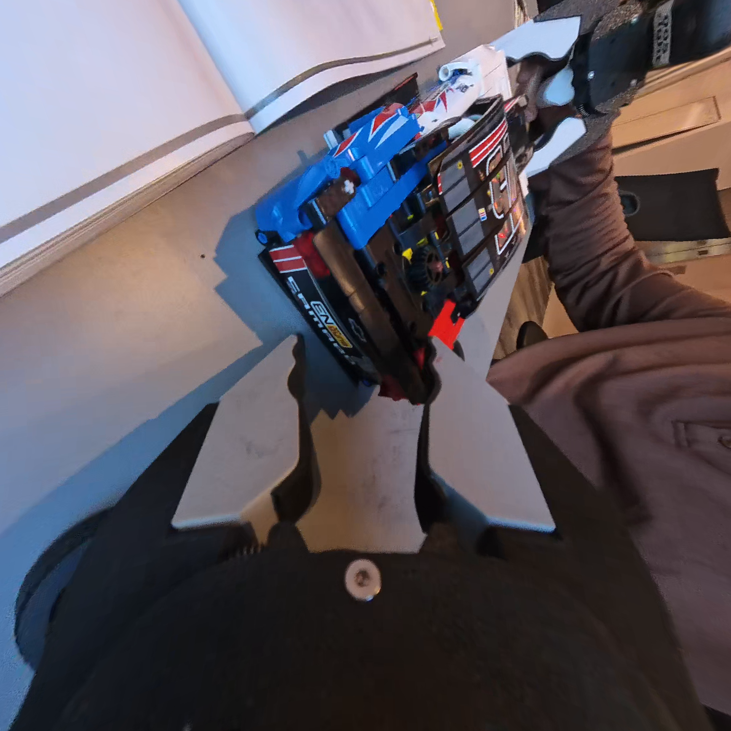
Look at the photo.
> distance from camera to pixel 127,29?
7.7 centimeters.
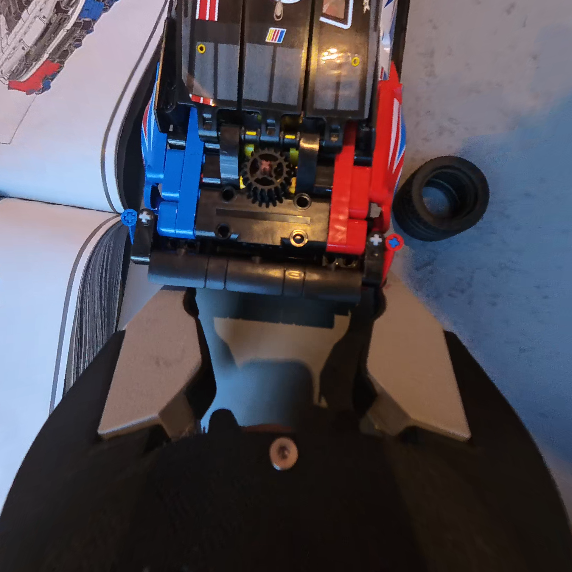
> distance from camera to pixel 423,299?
14.8 centimeters.
